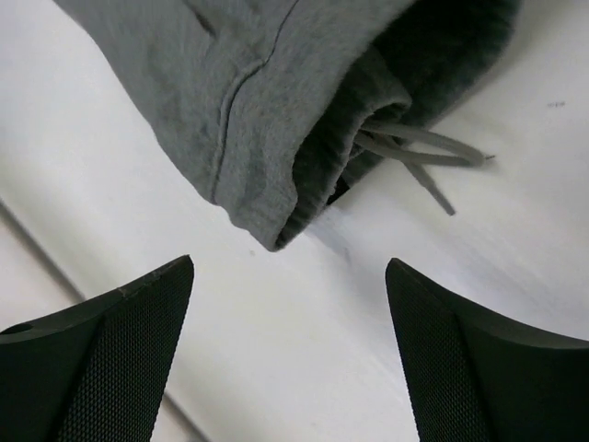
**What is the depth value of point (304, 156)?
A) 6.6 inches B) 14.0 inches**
A

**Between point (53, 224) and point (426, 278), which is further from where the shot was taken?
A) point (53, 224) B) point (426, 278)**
A

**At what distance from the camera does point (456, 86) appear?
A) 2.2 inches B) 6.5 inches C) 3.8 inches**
B

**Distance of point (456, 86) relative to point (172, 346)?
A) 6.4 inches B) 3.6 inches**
A

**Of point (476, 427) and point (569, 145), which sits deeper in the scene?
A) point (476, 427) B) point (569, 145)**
B

